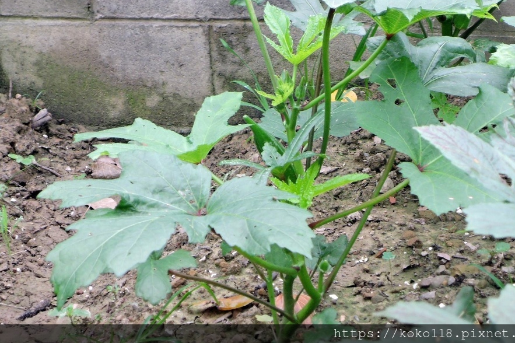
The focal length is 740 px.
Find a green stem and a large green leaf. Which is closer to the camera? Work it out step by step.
Green stem: pixel (249, 4), depth ~ 89.7 cm
Large green leaf: pixel (158, 217), depth ~ 74.4 cm
Depths: 74.4 < 89.7
Closer to the camera: large green leaf
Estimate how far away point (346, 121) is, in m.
0.933
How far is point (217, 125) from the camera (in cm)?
88.3
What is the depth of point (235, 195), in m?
0.768
